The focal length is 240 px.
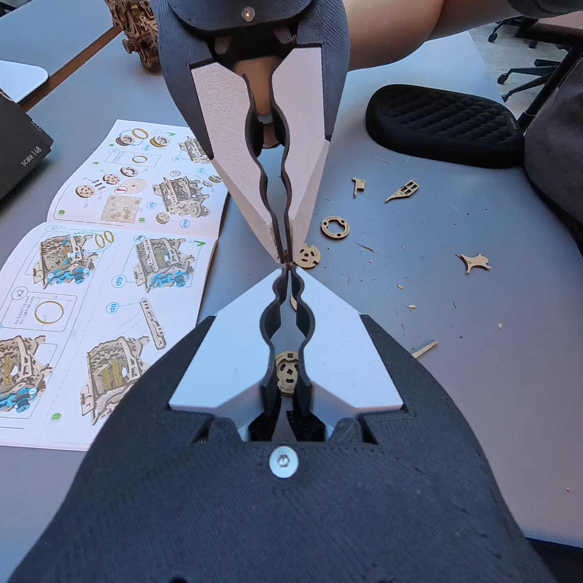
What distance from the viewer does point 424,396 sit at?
6.6 centimetres

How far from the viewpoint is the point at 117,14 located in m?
0.28

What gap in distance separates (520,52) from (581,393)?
3748 millimetres

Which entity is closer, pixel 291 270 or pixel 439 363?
pixel 291 270

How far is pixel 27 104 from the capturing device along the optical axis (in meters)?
0.28

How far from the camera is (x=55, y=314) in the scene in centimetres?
16.6

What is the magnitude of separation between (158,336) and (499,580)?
0.581ft

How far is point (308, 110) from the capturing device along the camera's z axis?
4.76 inches

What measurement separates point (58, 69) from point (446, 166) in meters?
0.49

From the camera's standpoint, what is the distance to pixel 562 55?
2.28 meters

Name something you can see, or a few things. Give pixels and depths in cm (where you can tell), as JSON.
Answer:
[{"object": "assembled wooden model", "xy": [135, 31], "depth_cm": 29.1}, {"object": "open instruction booklet", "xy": [110, 252], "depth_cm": 18.8}, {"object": "tiny dark wooden peg", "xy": [286, 261], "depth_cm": 14.2}, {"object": "grey table", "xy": [473, 394], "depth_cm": 16.3}, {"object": "ring", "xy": [335, 227]}, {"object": "thin stick", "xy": [424, 349], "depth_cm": 17.3}]

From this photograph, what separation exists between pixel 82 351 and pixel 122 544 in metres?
0.16

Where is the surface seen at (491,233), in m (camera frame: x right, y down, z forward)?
(0.191, -0.055, 0.233)

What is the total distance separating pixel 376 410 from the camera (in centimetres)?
6.4

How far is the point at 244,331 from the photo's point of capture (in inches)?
3.48

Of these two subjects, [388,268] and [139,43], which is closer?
[388,268]

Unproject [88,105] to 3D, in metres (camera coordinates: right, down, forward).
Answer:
(-0.232, -0.214, 0.280)

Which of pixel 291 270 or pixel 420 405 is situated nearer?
pixel 420 405
